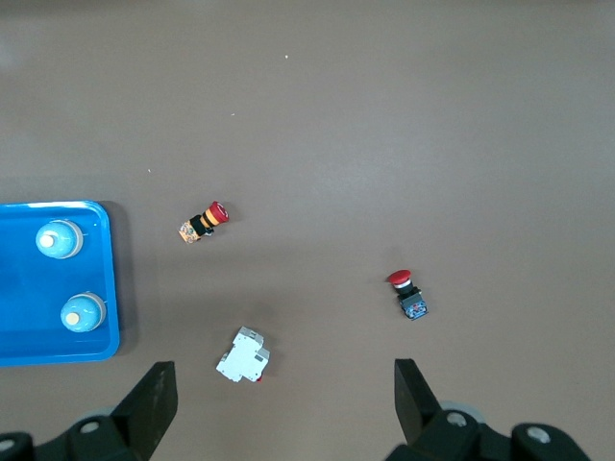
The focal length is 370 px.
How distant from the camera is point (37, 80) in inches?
23.69

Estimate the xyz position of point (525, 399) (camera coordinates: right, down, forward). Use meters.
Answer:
(0.382, 0.296, 0.652)

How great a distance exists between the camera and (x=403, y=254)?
24.80 inches

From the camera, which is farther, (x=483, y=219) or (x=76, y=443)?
(x=483, y=219)

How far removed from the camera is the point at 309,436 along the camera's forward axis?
654mm

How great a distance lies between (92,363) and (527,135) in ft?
2.743

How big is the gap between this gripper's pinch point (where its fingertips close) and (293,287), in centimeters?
47.0

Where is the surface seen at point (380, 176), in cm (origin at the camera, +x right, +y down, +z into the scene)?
(11.7, -9.3, 62.0)

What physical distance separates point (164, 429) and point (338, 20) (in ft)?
2.069

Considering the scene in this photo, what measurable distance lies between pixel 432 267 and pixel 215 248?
0.369 m

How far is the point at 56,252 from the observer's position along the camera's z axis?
1.923 ft

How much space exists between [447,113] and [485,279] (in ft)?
0.947

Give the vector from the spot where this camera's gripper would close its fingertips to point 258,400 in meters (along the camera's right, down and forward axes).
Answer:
(-0.078, 0.236, 0.484)

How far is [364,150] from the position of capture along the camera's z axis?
2.021 feet

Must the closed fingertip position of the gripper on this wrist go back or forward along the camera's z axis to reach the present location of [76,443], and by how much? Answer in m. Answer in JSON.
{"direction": "back", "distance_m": 0.066}

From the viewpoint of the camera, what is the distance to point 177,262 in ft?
2.057

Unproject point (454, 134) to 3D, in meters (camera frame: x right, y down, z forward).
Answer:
(0.240, -0.161, 0.615)

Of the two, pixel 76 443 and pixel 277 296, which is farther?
pixel 277 296

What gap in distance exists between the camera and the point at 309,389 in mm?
647

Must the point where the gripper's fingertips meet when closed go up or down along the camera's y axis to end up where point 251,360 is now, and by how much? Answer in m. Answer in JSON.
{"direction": "down", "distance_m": 0.150}

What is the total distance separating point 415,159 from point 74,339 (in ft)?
2.145

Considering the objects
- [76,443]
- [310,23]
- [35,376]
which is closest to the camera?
[76,443]

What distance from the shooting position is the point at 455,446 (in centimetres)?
9.3

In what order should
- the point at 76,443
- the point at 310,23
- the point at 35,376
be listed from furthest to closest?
the point at 35,376
the point at 310,23
the point at 76,443

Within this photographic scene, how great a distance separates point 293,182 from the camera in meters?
0.619

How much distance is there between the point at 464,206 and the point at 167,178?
0.499m
